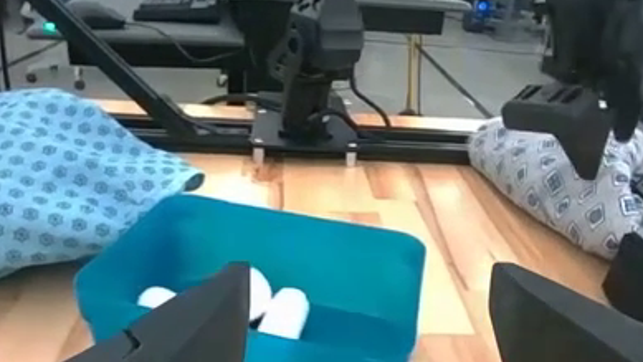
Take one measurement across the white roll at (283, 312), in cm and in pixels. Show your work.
Actual span ≈ 2.6 cm
Opposite edges: (268, 306), (306, 322)
Span in pixels = √((306 − 268)² + (322 − 306)²) = 41 px
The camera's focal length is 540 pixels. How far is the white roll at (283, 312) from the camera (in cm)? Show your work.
Distance from the camera = focal length × actual span ÷ span in pixels = 540 × 2.6 ÷ 41 = 34.2 cm
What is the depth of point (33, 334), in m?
0.339
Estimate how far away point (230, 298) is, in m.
0.086
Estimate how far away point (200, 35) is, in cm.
93.5
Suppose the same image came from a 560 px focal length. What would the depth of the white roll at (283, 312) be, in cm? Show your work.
Distance from the camera = focal length × actual span ÷ span in pixels = 560 × 2.6 ÷ 41 = 35.5 cm
